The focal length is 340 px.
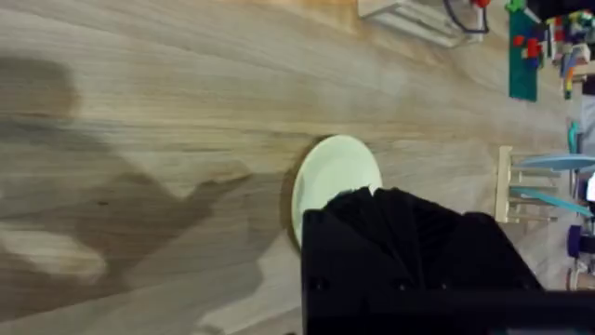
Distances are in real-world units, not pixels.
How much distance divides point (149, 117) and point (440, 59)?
1.188 feet

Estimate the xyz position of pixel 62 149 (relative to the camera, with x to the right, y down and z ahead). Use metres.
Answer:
(-0.111, -0.010, 0.161)

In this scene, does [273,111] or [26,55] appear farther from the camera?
[273,111]

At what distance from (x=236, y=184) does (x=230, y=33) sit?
99 millimetres

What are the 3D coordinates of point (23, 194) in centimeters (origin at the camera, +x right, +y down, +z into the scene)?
(-12.2, 1.1, 15.2)

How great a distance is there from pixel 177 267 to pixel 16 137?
0.338ft

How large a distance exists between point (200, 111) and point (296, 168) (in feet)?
0.288

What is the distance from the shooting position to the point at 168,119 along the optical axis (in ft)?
0.640

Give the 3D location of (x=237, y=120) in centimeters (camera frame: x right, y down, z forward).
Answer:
(-3.8, -3.4, 22.6)

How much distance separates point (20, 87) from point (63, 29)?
0.034 meters

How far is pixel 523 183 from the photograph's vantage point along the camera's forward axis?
595 millimetres

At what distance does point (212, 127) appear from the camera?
0.214 m

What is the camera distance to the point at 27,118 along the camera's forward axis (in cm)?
15.2

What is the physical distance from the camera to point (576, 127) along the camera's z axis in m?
0.965

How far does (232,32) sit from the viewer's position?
22.2cm

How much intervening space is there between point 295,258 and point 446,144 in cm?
27.8

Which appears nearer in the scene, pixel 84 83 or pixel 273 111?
pixel 84 83

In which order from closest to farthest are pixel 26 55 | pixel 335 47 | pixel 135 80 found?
pixel 26 55
pixel 135 80
pixel 335 47

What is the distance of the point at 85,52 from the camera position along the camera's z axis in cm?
16.7

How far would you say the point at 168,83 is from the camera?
0.639 ft

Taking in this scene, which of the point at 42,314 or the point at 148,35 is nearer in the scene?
the point at 42,314

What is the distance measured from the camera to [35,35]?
154mm

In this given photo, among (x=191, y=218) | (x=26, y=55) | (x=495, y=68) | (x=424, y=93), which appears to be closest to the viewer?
(x=26, y=55)
